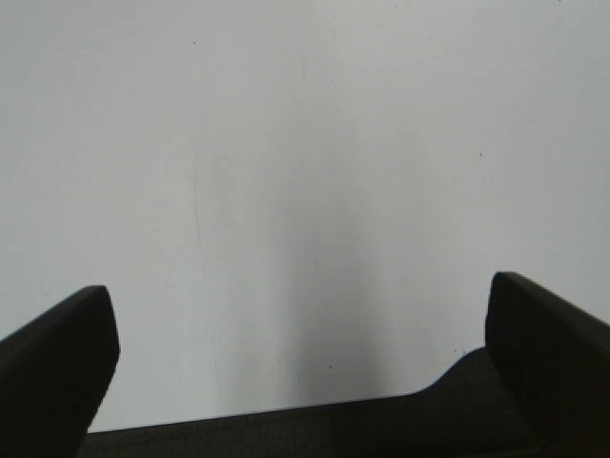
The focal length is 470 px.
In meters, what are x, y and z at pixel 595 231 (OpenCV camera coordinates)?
(0.214, 0.017, 0.348)

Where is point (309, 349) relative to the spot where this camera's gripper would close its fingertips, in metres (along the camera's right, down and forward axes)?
(0.004, 0.063, 0.197)

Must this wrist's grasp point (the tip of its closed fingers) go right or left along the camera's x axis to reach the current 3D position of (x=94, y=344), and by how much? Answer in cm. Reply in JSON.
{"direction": "left", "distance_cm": 4.8}

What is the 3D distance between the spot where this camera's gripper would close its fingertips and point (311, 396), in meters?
0.209

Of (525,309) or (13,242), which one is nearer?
(525,309)

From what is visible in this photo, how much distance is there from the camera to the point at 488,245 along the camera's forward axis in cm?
34.4

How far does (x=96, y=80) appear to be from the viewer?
381 millimetres

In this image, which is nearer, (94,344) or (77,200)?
(94,344)

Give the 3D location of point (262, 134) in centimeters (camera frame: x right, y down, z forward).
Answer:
(-3.2, -5.8, 36.9)

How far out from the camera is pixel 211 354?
0.315 meters

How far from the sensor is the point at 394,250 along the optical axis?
1.120 feet

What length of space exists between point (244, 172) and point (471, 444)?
0.788ft

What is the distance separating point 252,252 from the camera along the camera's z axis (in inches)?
13.33

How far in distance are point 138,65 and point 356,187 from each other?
8.03 inches

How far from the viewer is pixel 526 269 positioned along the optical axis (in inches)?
13.32

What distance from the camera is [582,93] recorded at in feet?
1.263

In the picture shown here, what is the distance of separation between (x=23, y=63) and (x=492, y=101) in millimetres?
380

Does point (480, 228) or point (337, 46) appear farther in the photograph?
point (337, 46)

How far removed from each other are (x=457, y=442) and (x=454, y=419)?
0.013 m

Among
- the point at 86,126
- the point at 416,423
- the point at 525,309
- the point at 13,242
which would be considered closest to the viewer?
the point at 525,309

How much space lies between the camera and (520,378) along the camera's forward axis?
0.108m

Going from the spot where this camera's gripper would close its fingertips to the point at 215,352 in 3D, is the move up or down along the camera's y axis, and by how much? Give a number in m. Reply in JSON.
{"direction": "down", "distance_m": 0.065}

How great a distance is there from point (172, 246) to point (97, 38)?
0.633 feet

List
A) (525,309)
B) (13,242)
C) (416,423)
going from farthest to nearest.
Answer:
(13,242) → (416,423) → (525,309)

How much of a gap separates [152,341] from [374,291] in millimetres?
155

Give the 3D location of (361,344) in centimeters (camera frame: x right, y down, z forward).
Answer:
(4.0, 9.3, 31.9)

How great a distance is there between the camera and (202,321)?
0.322 m
